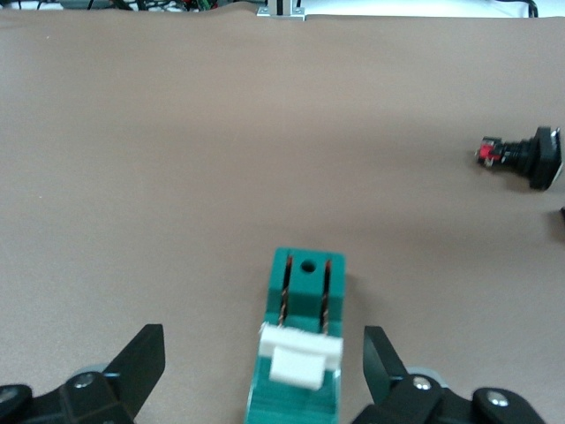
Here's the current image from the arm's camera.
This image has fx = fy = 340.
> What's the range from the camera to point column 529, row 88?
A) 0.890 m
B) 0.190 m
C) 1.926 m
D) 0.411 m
D
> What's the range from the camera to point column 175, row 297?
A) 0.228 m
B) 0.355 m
A
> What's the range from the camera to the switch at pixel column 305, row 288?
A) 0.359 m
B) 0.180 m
B
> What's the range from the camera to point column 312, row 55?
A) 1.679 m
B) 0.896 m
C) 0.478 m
C
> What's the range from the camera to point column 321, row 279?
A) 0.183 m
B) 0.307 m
A
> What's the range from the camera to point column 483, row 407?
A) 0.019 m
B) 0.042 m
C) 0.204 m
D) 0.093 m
D
